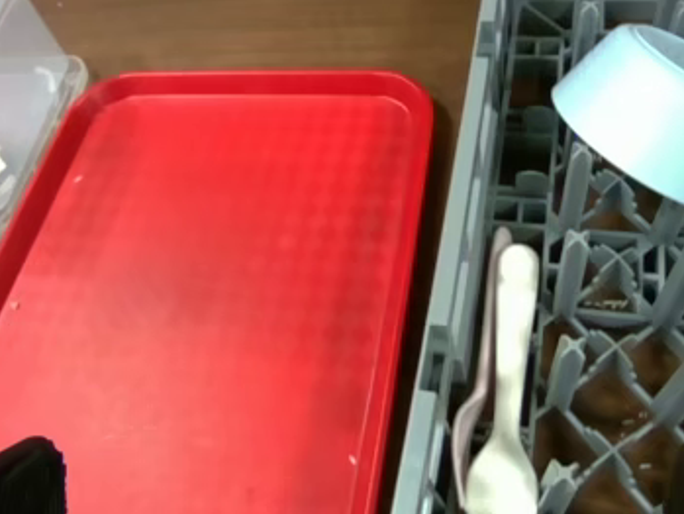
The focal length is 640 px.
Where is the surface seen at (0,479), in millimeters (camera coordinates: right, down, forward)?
(-42, 28, 81)

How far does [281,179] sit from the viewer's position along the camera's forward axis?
1.498 ft

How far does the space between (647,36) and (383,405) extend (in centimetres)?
23.6

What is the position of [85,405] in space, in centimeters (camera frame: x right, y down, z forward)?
(-15.9, 9.2, 40.3)

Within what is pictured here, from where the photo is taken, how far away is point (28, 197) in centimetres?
47.9

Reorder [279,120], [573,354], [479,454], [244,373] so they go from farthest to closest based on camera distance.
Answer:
[279,120] → [244,373] → [479,454] → [573,354]

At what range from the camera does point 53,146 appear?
1.640 feet

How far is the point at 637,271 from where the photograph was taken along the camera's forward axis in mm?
348

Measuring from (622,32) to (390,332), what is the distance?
0.670 feet

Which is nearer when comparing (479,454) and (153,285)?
(479,454)

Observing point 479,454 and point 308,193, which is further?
point 308,193

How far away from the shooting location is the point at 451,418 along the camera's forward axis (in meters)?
0.33

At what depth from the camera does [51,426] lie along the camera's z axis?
1.313 ft

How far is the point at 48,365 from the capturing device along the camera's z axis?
0.42m

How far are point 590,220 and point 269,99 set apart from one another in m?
0.26

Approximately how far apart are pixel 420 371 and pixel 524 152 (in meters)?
0.21

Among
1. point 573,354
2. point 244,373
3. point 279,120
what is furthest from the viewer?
point 279,120

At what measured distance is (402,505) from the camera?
24.2 cm

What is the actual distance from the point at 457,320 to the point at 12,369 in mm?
304

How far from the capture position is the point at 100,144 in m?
0.51

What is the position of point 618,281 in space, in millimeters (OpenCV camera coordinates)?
(154, 14, 348)

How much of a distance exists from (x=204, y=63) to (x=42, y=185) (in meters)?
0.16

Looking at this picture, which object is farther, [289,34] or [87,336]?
[289,34]
